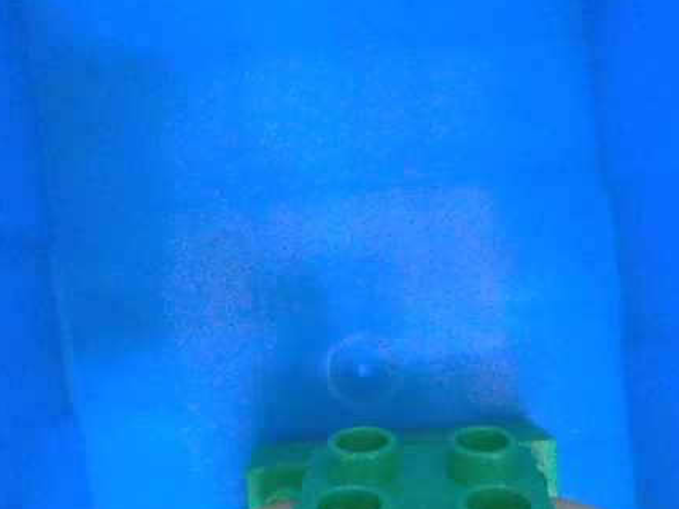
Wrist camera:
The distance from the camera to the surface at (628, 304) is 0.14 m.
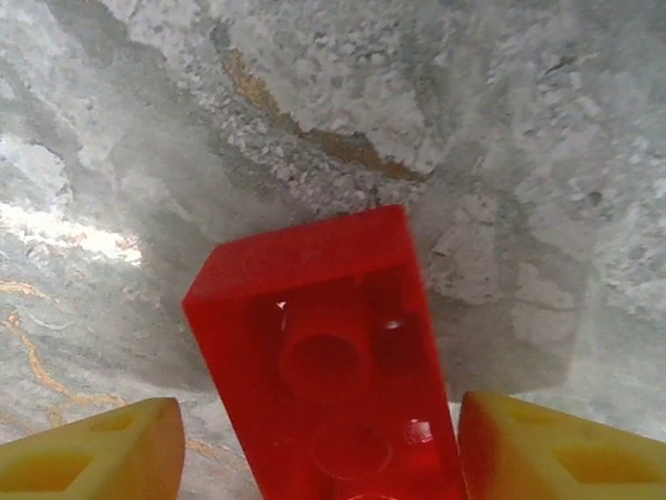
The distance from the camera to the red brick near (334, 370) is 0.07 m.
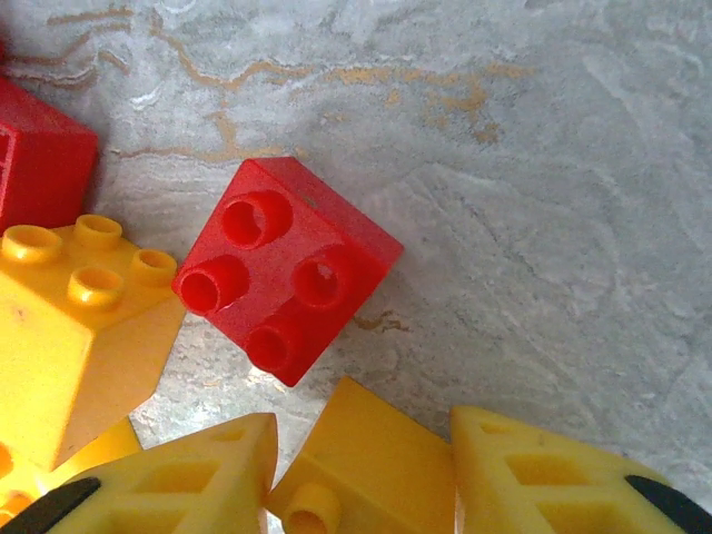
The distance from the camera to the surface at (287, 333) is 0.08 m.
